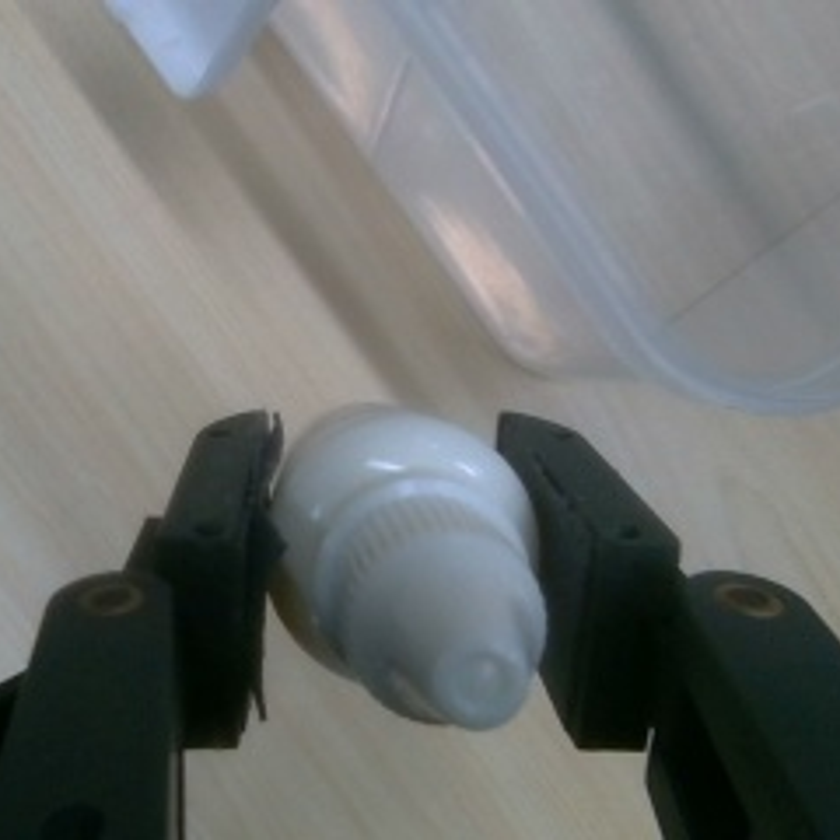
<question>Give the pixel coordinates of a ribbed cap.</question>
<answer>(411, 565)</answer>
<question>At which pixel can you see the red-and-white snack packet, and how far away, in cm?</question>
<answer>I can't spot any red-and-white snack packet.</answer>
